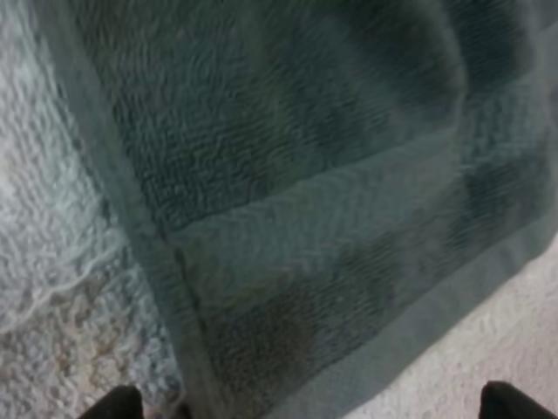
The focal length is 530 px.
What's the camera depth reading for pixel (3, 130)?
9.5 centimeters
